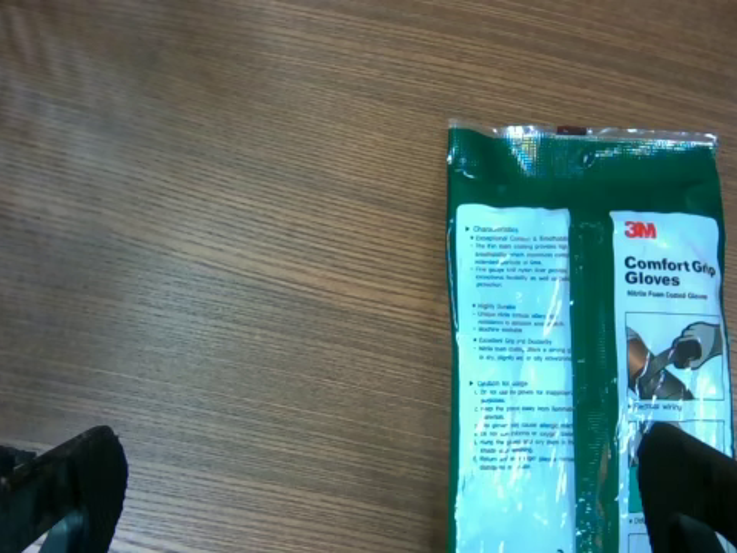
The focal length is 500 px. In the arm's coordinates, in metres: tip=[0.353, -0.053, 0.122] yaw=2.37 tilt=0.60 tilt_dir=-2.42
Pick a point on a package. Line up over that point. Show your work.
Package: pixel (587, 237)
Where the gripper would land: (366, 394)
Offset right in the picture ≈ 0.101 m
Offset up in the picture ≈ 0.073 m
Picture right, in the arm's axes = (cos(yaw), sin(yaw)) = (cos(2.37), sin(2.37)) = (-0.717, 0.697)
Picture up, in the arm's axes = (-sin(yaw), cos(yaw)) = (-0.697, -0.717)
Move = offset right × picture right + offset up × picture up = 0.101 × (-0.717, 0.697) + 0.073 × (-0.697, -0.717) = (-0.123, 0.018) m
New position = tip + move = (0.353, -0.053) + (-0.123, 0.018) = (0.230, -0.035) m
Distance to move = √((-0.123)² + 0.018²) = 0.124 m
Lined up before the move (within 0.02 m)? 0.124 ≥ 0.02, so no
